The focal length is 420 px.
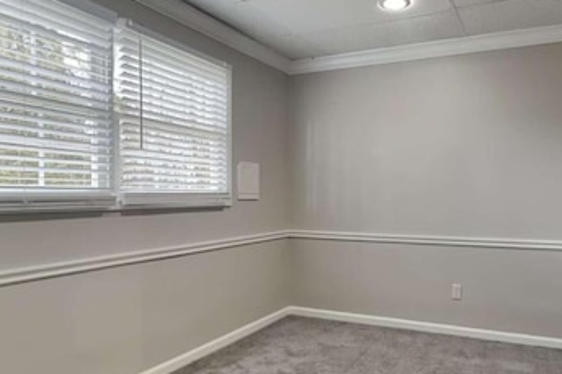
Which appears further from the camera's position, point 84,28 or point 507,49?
point 507,49

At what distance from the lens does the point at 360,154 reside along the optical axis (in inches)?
147

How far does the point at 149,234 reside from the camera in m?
2.81

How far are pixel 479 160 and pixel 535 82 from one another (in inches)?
28.6

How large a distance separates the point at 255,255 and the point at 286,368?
1.06 metres

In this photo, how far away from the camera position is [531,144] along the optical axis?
296 centimetres

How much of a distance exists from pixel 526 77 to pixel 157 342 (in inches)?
127

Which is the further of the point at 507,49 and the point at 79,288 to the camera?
the point at 507,49

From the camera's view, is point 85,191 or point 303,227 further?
point 303,227

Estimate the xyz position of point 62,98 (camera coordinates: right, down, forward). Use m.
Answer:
(-1.06, -0.45, 2.36)

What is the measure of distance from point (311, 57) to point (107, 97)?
77.2 inches

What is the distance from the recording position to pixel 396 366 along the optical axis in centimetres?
277

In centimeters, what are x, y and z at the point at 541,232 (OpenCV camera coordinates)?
(200, 35, 292)

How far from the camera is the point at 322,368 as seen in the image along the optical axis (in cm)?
282

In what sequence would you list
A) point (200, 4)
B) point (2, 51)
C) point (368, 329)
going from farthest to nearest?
1. point (368, 329)
2. point (200, 4)
3. point (2, 51)

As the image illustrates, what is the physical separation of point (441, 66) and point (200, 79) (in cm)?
192

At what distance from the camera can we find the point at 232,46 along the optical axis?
3434 mm

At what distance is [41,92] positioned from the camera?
2270 mm

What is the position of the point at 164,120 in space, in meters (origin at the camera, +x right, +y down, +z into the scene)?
(-0.71, -0.43, 2.90)

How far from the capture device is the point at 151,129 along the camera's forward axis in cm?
283

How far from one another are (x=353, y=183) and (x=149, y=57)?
6.28 ft

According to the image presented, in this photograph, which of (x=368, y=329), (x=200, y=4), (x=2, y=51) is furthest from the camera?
(x=368, y=329)

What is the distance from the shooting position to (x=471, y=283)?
126 inches
